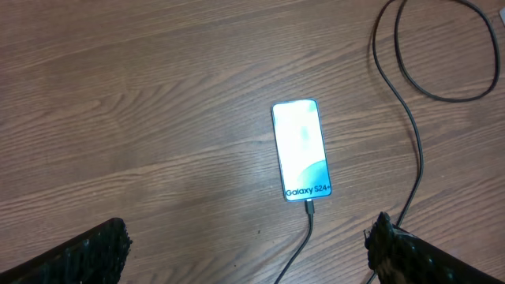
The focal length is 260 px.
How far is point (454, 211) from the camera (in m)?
0.418
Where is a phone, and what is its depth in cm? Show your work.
Location: (297, 119)
Edges: (293, 101), (309, 198)
Size in the image = √((309 − 293)² + (198 − 101)²) = 98 px
True size ≈ 15.7 cm
Distance = focal length × true size / size in the image = 260 × 15.7 / 98 = 41.7 cm
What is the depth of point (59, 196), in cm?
38.6
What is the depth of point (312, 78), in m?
0.433
